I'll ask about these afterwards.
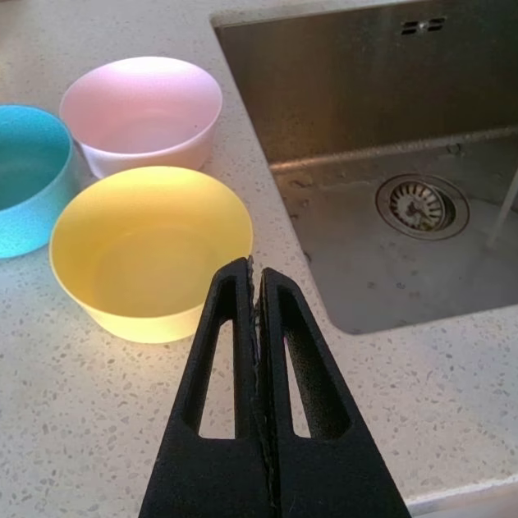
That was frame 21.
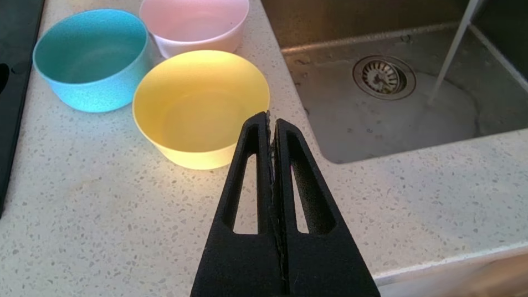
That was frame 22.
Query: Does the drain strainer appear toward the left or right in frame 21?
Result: Right.
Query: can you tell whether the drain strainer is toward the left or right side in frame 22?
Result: Right.
